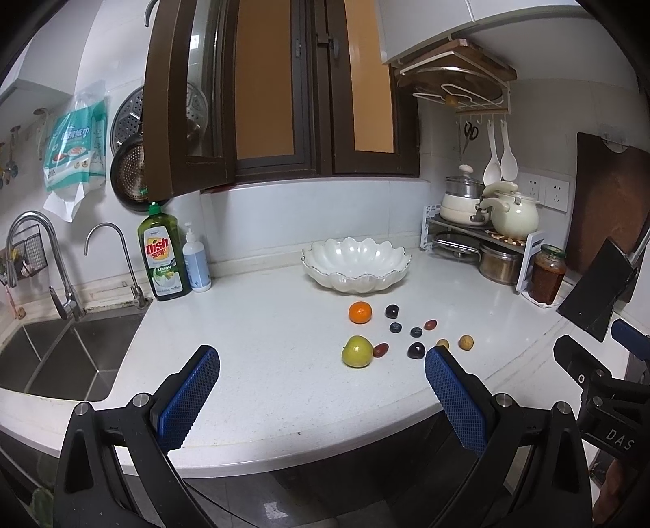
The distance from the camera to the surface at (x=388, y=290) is 0.59 meters.
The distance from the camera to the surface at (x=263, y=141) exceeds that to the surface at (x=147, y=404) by 0.67 meters.
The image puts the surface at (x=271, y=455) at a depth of 0.23 meters.
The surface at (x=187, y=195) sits 0.59 meters from the camera.
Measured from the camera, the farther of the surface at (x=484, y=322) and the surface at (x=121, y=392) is the surface at (x=484, y=322).
